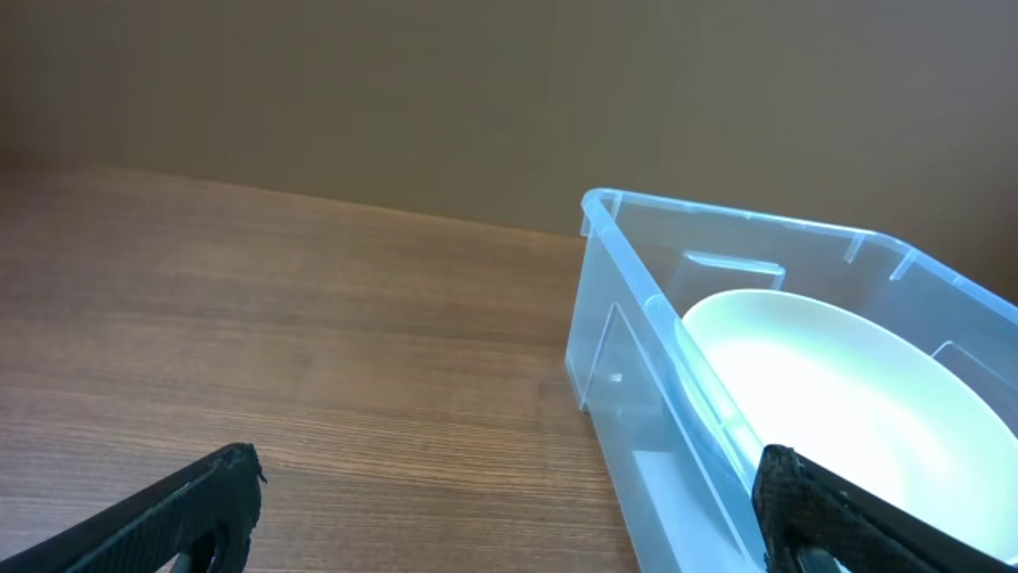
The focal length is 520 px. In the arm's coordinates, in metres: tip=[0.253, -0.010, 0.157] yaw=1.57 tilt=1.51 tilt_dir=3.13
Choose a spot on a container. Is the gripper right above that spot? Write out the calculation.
Container: at (676, 252)
Where the gripper would land: below the image
Offset right in the image ~ 0.146 m
Offset up in the image ~ 0.295 m
Image right, in the arm's axes = (cos(yaw), sin(yaw)) = (cos(1.57), sin(1.57)) = (0.001, 1.000)
Image up, in the arm's axes = (-sin(yaw), cos(yaw)) = (-1.000, 0.001)
Move = offset right * image right + offset up * image up = 0.146 * (0.001, 1.000) + 0.295 * (-1.000, 0.001) = (-0.295, 0.146) m
Goal = tip + move = (0.253, -0.010) + (-0.295, 0.146) = (-0.042, 0.136) m
Length of the move = sqrt((-0.295)**2 + 0.146**2) = 0.329 m
Lined up (within 0.02 m)? 0.329 >= 0.02, so no
